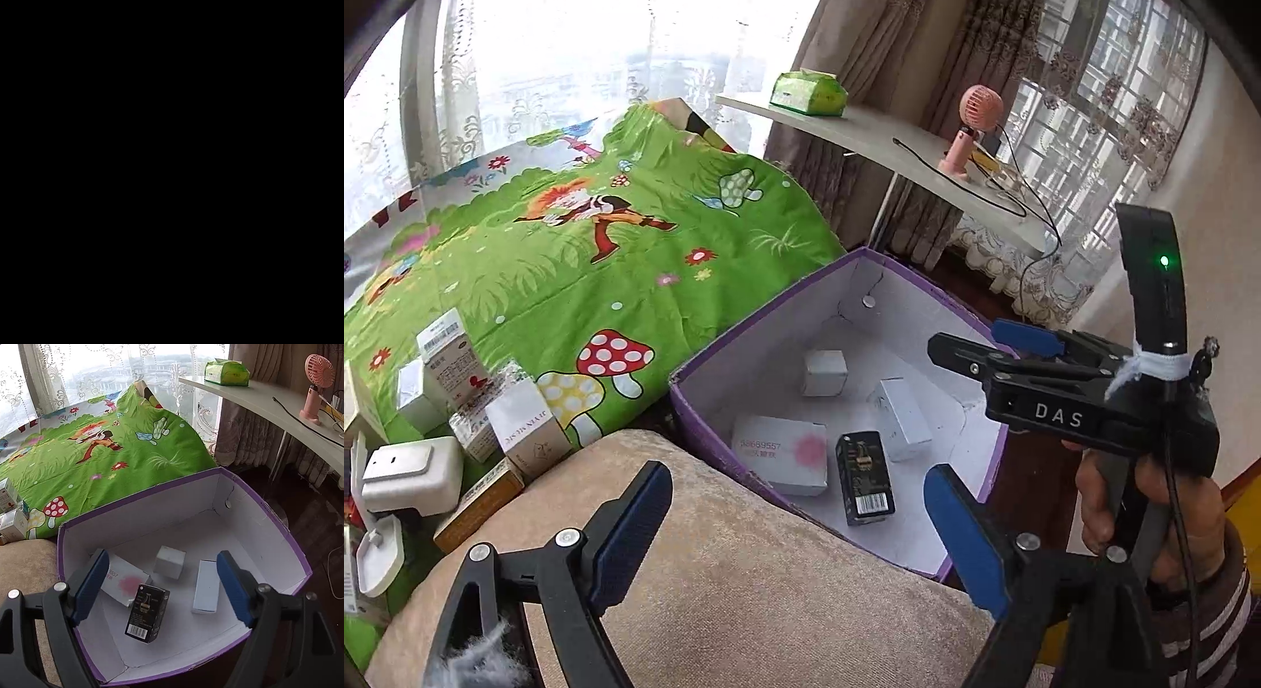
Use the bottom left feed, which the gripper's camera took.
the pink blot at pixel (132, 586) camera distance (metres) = 0.25
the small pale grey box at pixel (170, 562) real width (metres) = 0.05
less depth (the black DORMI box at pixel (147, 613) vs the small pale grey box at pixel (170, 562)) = black DORMI box
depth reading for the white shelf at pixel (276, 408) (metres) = 0.32
